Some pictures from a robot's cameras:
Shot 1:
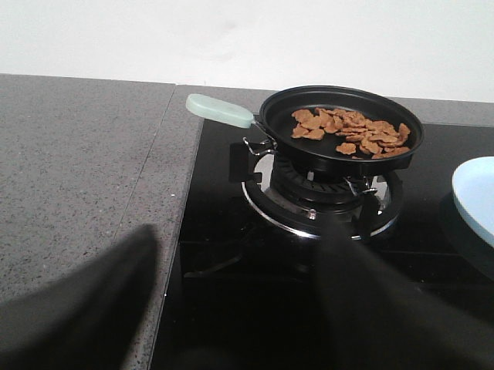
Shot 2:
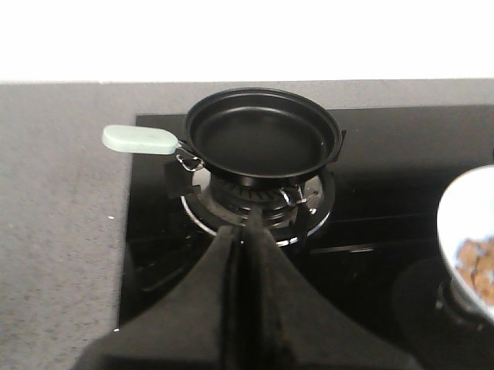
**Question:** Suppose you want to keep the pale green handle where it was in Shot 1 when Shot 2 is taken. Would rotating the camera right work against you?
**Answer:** yes

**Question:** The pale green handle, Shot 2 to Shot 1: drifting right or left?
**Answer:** right

